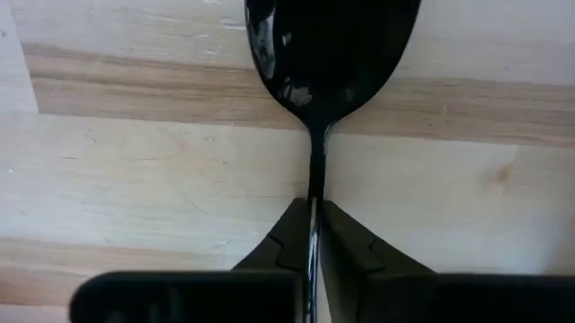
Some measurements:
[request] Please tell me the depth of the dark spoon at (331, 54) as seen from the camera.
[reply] 85 mm
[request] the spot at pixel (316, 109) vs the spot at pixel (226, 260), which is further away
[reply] the spot at pixel (226, 260)
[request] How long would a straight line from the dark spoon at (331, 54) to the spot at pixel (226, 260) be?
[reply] 91 mm
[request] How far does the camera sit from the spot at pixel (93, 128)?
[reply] 101 mm
